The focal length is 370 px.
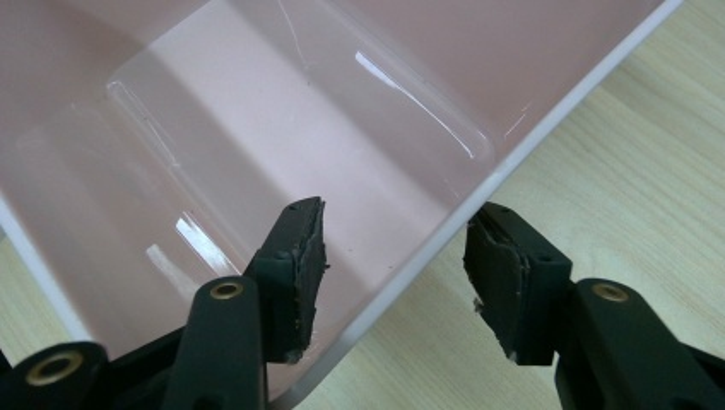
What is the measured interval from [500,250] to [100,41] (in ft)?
0.838

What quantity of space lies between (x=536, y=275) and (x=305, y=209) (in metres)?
0.055

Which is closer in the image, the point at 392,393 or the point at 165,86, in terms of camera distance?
the point at 392,393

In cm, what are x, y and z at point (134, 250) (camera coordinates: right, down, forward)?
(-12.3, 2.5, 19.9)

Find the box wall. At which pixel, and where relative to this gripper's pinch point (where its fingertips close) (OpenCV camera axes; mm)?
(445, 234), offset (9, 0, -35)

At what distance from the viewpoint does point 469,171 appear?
0.205m

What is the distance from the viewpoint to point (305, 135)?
0.215m

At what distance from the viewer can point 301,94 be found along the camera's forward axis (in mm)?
222

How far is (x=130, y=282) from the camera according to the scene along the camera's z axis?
0.190 m

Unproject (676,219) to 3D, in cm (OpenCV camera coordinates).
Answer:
(16.6, 0.8, 19.5)

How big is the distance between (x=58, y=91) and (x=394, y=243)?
21.1 centimetres

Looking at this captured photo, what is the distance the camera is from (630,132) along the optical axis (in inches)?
8.21

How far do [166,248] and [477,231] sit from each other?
17.5cm

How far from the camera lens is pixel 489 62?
0.200m

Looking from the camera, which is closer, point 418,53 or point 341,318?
point 341,318

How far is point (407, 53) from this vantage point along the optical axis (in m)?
0.223

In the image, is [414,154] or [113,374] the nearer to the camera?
[113,374]

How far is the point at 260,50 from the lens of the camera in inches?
9.13
